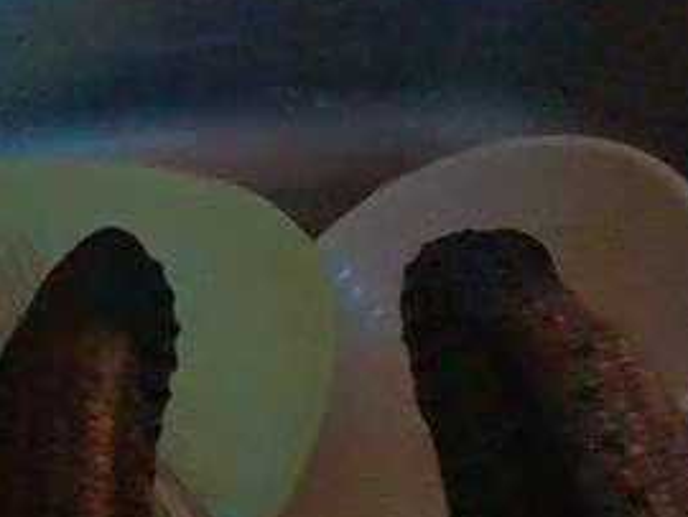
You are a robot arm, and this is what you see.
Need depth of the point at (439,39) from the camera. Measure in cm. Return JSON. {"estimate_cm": 44}
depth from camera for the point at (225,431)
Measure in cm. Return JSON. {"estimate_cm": 30}
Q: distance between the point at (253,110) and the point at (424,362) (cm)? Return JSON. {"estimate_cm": 34}
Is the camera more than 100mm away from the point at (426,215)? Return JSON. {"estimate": true}
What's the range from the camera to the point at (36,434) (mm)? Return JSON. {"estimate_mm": 68}
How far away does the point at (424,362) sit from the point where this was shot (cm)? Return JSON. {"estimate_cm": 9}
